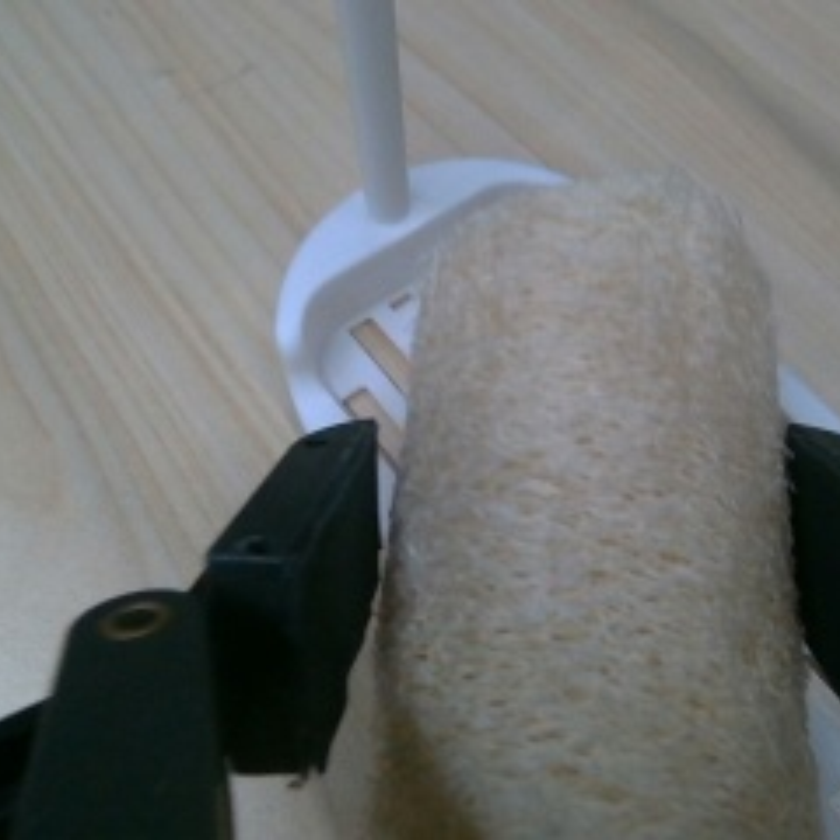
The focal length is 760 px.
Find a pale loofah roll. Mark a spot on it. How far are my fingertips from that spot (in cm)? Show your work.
Where the fingertips would meet: at (563, 464), depth ≈ 11.2 cm
Pale loofah roll: at (589, 649), depth ≈ 5.9 cm
Ahead = object depth − fingertip depth = 5.9 − 11.2 = -5.3 cm
Right of the fingertips ≈ -0.2 cm
Down from the fingertips ≈ 1.1 cm
Straight-line distance = √(ahead² + right² + down²) = √((-5.3)² + (-0.2)² + 1.1²) = 5.4 cm
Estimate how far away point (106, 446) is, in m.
0.13
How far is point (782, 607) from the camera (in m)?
0.07
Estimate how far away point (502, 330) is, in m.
0.07
